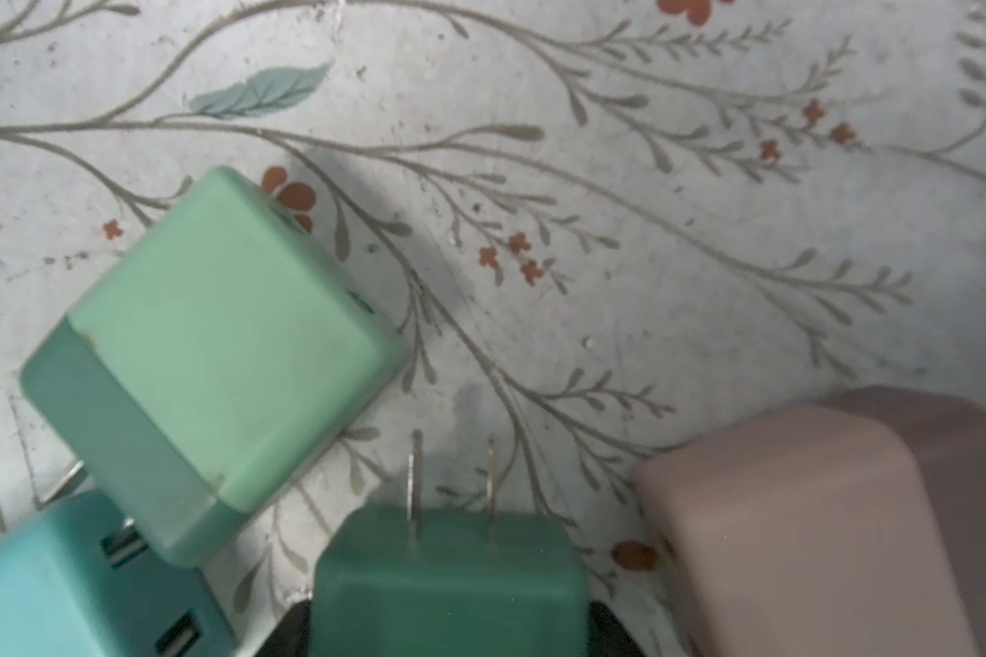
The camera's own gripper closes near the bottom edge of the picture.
- To center the gripper on the mint green plug seen at (221, 353), go left or right?
- Left
- Where along the depth axis is the mint green plug seen at (221, 353), counting from the camera (meters)? A rough figure will do.
- 0.08 m
- tell me up or down in the wrist image to point at the mint green plug seen at (221, 353)
- Up
